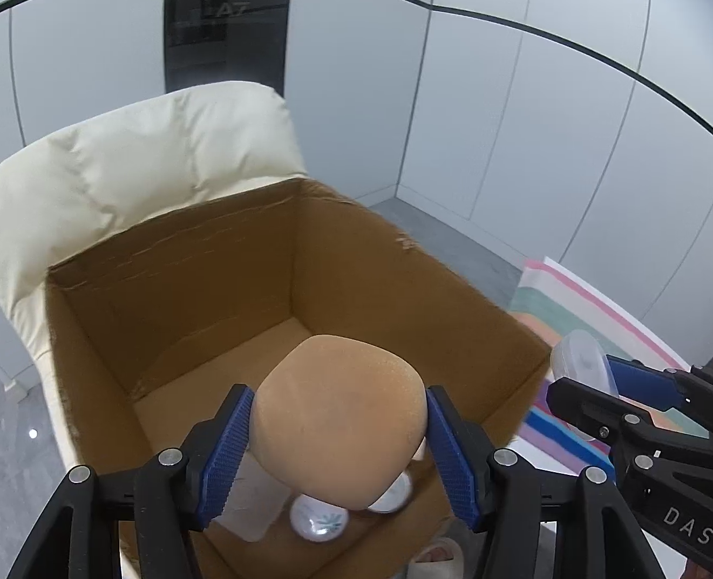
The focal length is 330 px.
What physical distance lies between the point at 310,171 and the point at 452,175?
2.231 feet

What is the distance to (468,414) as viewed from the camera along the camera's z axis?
0.29 m

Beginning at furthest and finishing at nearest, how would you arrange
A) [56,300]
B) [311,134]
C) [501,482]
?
[311,134] → [56,300] → [501,482]

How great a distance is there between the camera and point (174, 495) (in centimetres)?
5.6

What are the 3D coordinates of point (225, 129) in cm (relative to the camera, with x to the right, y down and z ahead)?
(-19.0, -24.2, 42.5)

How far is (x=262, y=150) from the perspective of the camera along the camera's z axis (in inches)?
18.00

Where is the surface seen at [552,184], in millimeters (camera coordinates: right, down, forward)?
(800, -433, 1129)

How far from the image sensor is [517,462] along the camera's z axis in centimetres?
7.1

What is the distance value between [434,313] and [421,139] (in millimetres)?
1412

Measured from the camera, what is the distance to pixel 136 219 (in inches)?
15.00

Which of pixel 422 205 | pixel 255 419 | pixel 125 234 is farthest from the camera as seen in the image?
pixel 422 205

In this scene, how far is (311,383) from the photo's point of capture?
111 mm

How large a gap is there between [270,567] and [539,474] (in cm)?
30.0

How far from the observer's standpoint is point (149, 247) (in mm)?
254

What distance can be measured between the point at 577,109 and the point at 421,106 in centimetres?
72.0

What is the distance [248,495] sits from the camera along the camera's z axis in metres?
0.26

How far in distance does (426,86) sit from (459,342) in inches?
56.50

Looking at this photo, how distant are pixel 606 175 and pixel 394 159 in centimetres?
99.1

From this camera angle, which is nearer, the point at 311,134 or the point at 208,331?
the point at 208,331

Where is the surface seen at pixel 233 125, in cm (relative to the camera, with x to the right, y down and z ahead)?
(-17.9, -24.9, 42.9)

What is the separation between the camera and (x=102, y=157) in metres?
0.31

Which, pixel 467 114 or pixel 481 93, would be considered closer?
pixel 481 93

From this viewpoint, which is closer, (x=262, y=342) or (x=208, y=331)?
(x=208, y=331)
